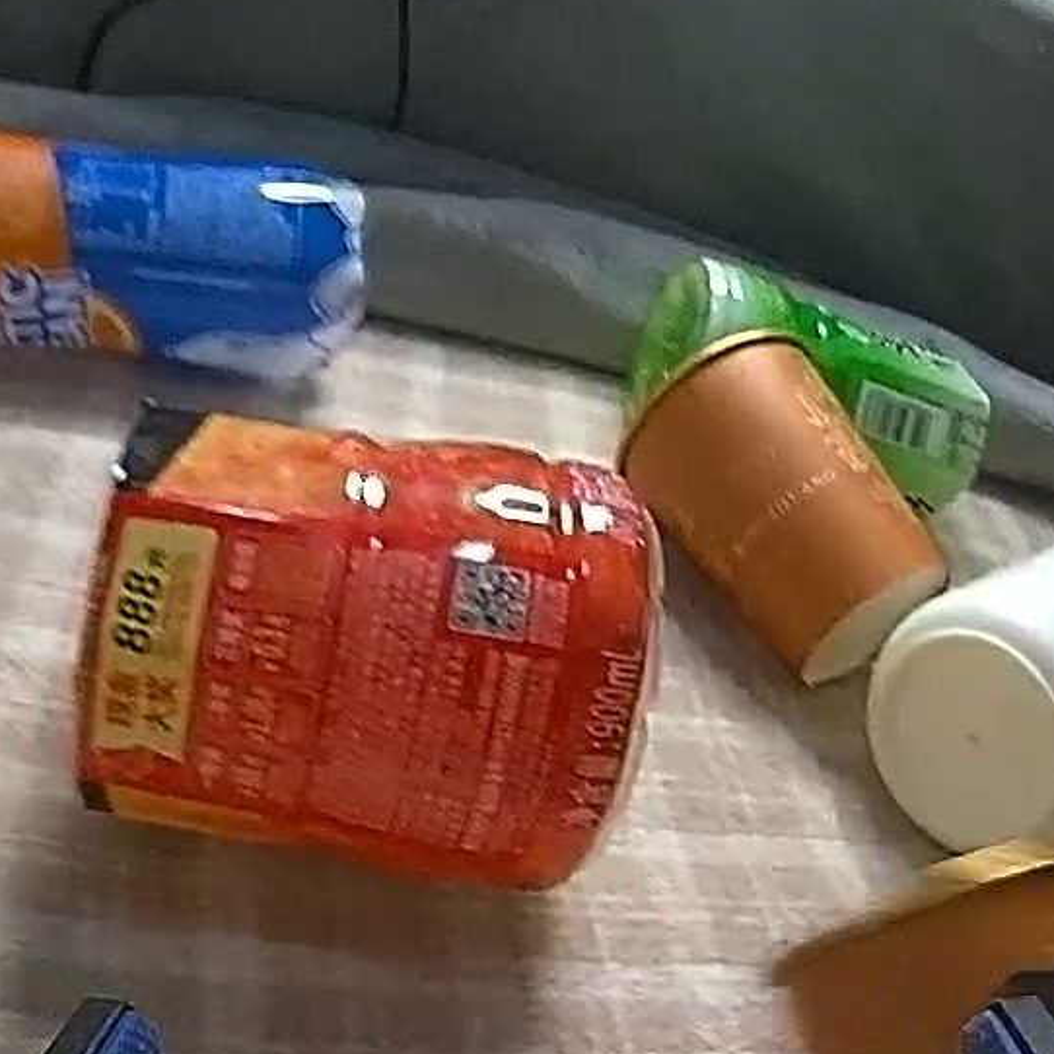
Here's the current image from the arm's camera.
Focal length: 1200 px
Versus the red snack tub seen at (374, 650), is the white cup further right or further left in the image?
Answer: right
With the gripper camera view in mind, would the red snack tub seen at (374, 650) be narrower than 0.042 m? True or false?
Answer: false
